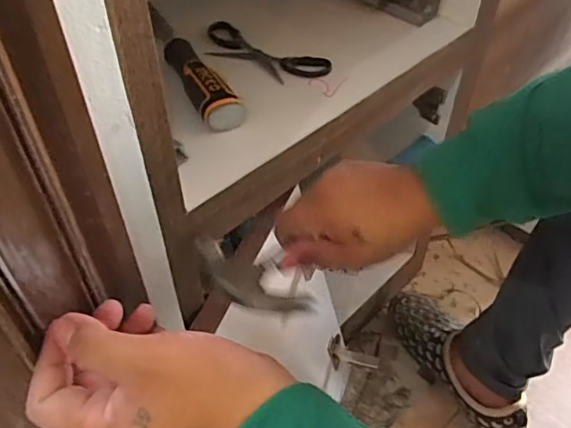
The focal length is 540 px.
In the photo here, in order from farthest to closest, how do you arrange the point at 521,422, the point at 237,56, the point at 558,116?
the point at 521,422, the point at 237,56, the point at 558,116

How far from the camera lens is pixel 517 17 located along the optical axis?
889mm

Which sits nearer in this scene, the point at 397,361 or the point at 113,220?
the point at 113,220

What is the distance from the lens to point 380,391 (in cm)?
84.3

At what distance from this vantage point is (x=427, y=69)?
0.598 m

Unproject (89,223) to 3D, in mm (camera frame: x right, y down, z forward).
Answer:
(-105, 5, 298)

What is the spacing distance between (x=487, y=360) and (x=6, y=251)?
65.4cm

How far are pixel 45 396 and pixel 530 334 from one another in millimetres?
621

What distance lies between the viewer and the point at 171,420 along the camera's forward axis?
0.266 m

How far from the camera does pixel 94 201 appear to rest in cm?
29.1

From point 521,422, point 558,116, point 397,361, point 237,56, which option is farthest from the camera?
point 397,361

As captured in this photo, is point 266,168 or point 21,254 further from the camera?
point 266,168

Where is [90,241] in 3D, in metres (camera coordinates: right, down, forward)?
(-0.107, 0.015, 0.306)

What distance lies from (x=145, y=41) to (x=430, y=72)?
378mm

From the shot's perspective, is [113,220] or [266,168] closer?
[113,220]

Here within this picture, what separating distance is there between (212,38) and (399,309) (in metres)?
0.534

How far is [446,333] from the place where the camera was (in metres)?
0.825

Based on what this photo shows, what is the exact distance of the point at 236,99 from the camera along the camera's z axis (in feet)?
1.595

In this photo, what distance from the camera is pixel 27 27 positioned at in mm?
220

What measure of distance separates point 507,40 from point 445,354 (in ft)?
1.768

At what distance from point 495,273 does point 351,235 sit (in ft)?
2.286

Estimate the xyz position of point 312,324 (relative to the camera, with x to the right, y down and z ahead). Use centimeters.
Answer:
(4.0, 16.1, 79.7)

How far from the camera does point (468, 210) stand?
0.408 metres
